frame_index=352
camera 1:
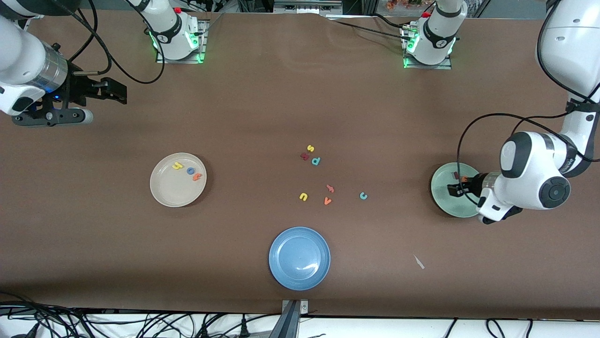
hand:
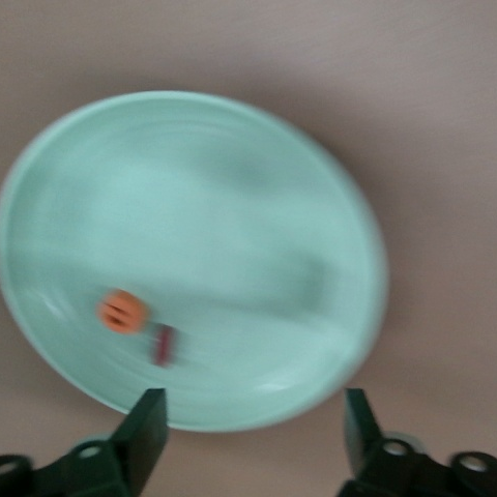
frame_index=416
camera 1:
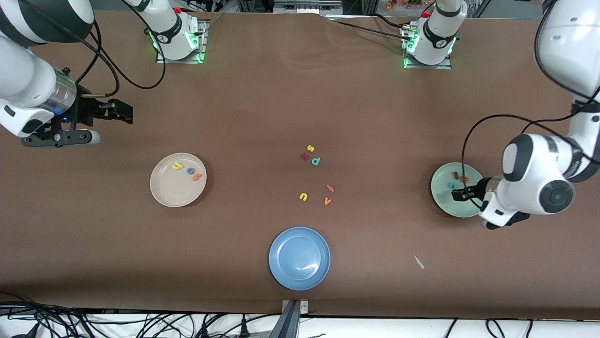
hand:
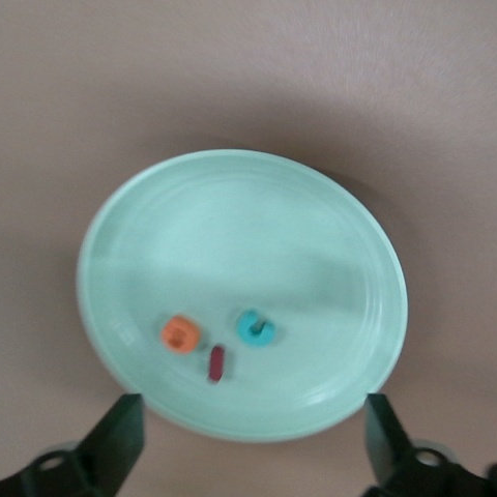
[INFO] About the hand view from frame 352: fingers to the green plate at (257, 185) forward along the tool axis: 2 inches
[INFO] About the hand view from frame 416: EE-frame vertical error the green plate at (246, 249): 2 inches up
